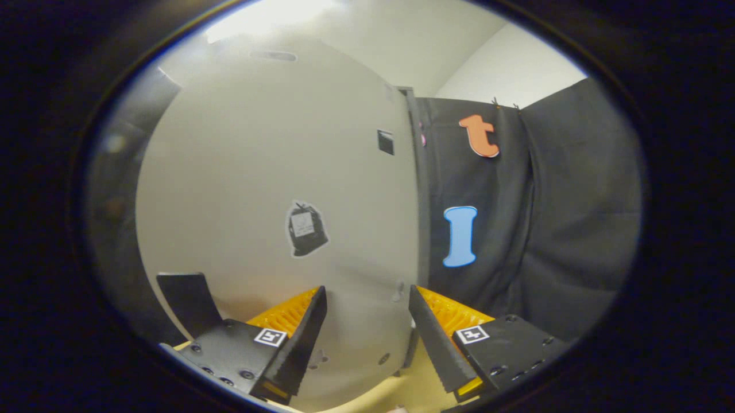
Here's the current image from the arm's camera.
Can you tell how far the surface at (465, 92) is from the camera?
103.5 cm
At what distance from the camera does the surface at (466, 195) appear?
67.0 cm
I'd like the distance from the camera to the surface at (483, 186).
65.6 cm
Let me know the depth of the surface at (494, 223).
65.0 cm
depth from camera for the surface at (516, 234)
63.0 cm
Checking: how far is the surface at (510, 124) from my camera right now?
61.0 cm
